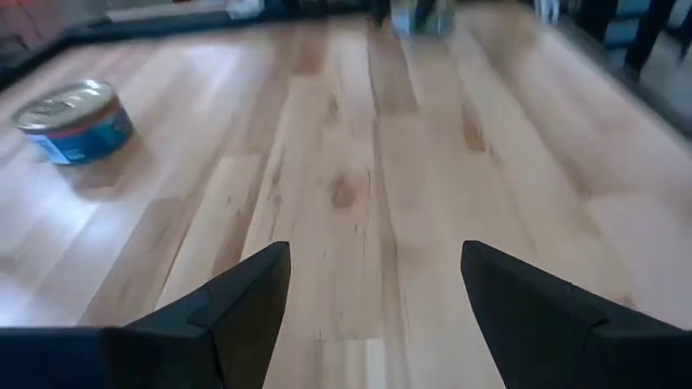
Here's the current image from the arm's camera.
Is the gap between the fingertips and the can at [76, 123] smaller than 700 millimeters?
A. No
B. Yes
B
